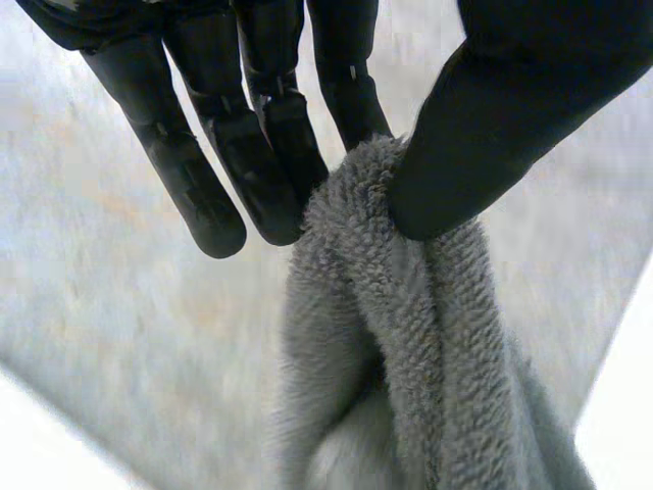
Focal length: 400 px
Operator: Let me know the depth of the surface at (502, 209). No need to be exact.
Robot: 51 cm
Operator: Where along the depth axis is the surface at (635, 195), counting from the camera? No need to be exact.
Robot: 52 cm
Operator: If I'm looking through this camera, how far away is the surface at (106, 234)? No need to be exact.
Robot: 50 cm
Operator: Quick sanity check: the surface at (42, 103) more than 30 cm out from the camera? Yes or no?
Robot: yes
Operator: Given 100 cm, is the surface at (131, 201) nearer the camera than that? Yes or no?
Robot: yes
